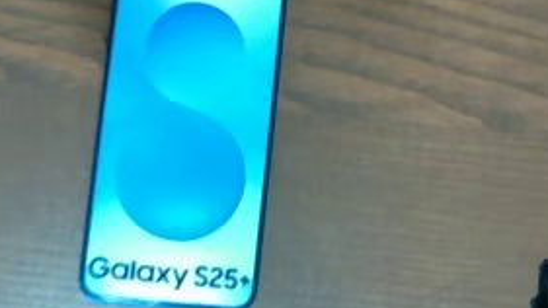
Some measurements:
Along the camera's viewing axis, the spot at pixel [441, 24] is 12 inches out.
The camera sees the spot at pixel [32, 88] at a depth of 11 inches.
In this image, the depth of the spot at pixel [176, 244] is roughly 11 inches.
Relative to the camera, the spot at pixel [38, 117] sits at a depth of 11 inches.
Seen from the camera, the spot at pixel [73, 244] lies at a depth of 11 inches.
The spot at pixel [108, 82] is at a depth of 11 inches.
As the crow flies, the spot at pixel [32, 88] to the spot at pixel [73, 244] is 3 inches.
Relative to the camera, the spot at pixel [463, 229] sits at a depth of 12 inches.
